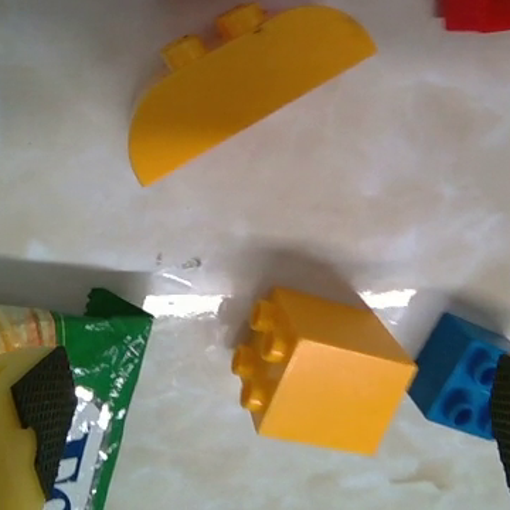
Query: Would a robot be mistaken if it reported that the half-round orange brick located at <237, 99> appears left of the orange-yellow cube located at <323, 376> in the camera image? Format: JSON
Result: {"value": "no"}
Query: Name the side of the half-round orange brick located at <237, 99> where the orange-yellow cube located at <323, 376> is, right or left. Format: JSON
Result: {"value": "right"}
